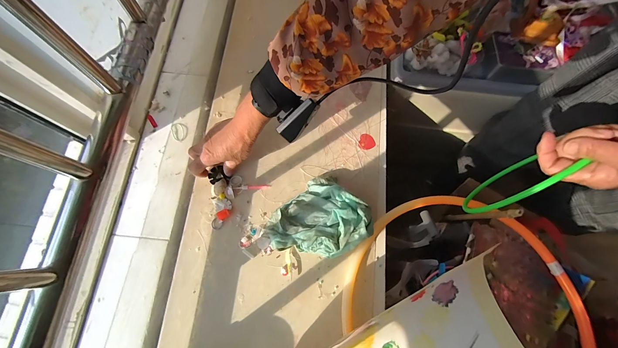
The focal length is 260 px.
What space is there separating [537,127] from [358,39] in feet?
1.436

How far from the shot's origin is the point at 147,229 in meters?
0.449

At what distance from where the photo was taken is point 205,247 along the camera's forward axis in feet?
1.465

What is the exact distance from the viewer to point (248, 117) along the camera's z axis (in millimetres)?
375

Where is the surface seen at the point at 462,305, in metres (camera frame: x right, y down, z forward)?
(0.215, 0.185, 0.367)

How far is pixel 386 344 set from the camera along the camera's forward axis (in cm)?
37.7

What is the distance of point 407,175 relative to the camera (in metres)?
0.945

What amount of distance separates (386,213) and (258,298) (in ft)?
0.859

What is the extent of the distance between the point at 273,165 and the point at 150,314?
31.1 cm

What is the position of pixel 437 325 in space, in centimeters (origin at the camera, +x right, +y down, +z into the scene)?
(18.2, 21.3, 37.0)

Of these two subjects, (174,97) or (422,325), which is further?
(174,97)

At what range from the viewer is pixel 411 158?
0.950m

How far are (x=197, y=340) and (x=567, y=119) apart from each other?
0.718 m

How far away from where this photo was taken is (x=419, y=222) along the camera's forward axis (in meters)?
0.512

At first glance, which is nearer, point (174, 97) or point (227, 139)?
point (227, 139)

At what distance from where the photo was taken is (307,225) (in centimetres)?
41.7

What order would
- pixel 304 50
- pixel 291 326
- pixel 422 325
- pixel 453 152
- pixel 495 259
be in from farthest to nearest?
1. pixel 453 152
2. pixel 495 259
3. pixel 291 326
4. pixel 422 325
5. pixel 304 50

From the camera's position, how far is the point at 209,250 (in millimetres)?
446

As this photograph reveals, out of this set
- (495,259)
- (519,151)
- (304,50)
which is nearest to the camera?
(304,50)

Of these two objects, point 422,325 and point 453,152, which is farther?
point 453,152

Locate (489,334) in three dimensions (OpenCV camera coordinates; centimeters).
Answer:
(24.5, 21.9, 35.7)

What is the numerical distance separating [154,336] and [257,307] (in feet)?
0.533

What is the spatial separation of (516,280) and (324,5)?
544 mm
